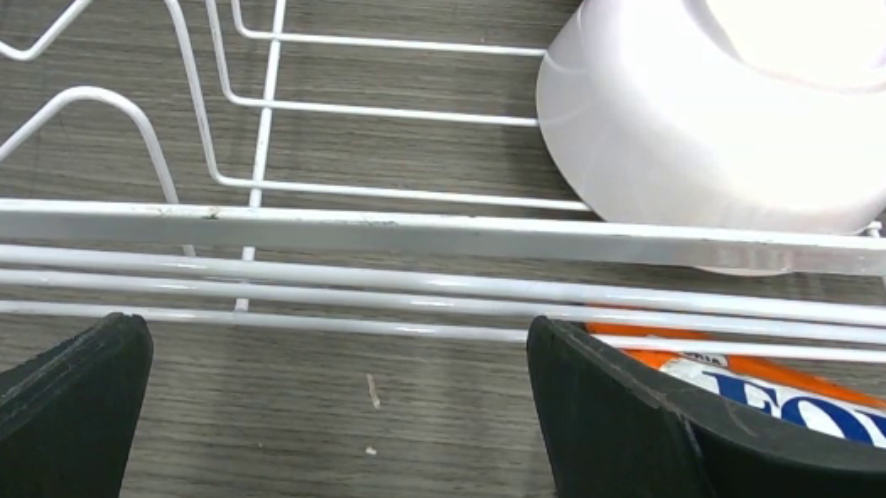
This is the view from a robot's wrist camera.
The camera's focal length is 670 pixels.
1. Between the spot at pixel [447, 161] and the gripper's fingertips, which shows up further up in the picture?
In the picture, the spot at pixel [447, 161] appears further up.
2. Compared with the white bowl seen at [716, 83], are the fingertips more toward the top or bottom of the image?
The fingertips are closer to the bottom edge than the white bowl seen at [716, 83].
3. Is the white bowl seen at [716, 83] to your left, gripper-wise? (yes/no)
no
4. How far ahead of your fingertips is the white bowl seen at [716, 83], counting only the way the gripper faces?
The white bowl seen at [716, 83] is 60 mm ahead.
